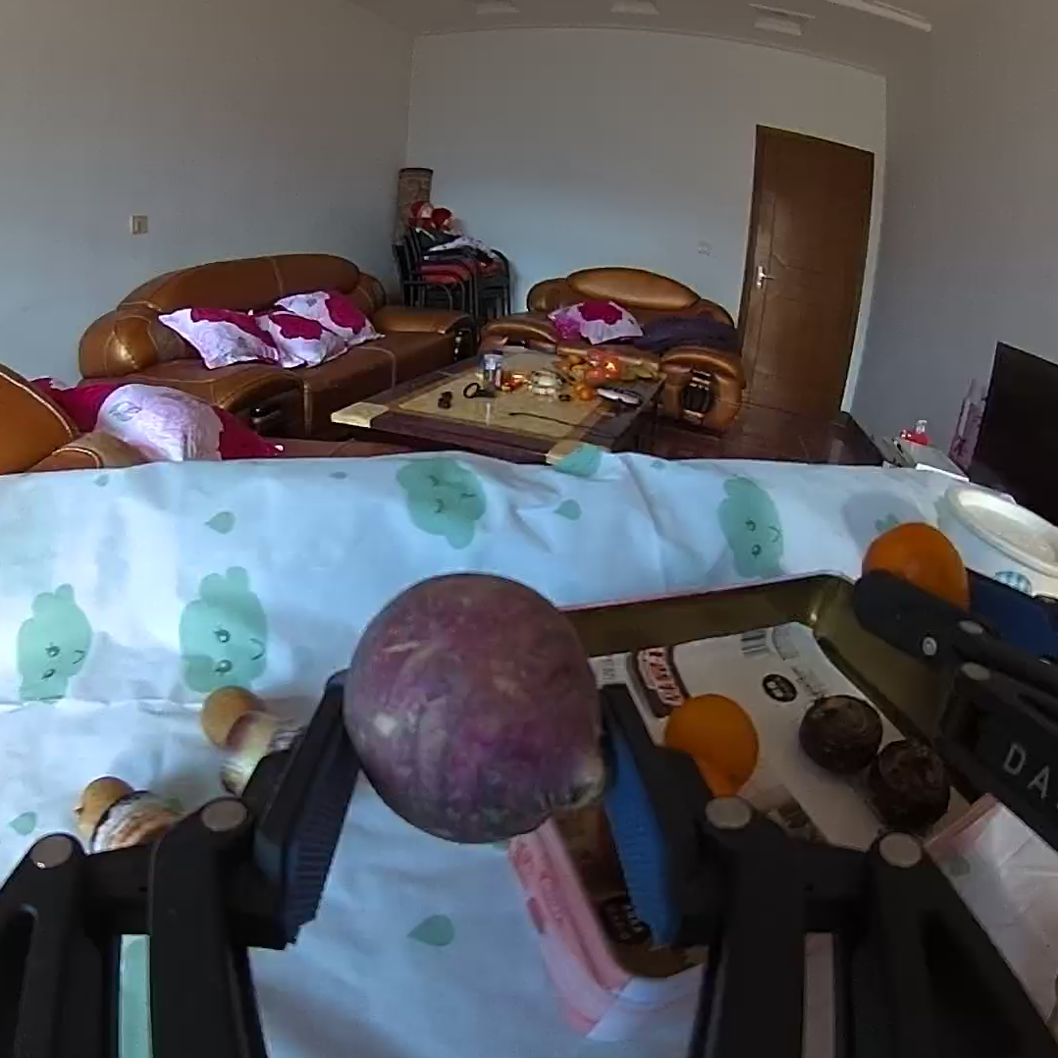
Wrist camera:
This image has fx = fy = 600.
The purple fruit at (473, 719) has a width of four centimetres.
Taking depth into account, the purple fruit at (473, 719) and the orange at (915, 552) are fourteen centimetres apart.
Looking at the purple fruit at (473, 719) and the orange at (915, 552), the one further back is the orange.
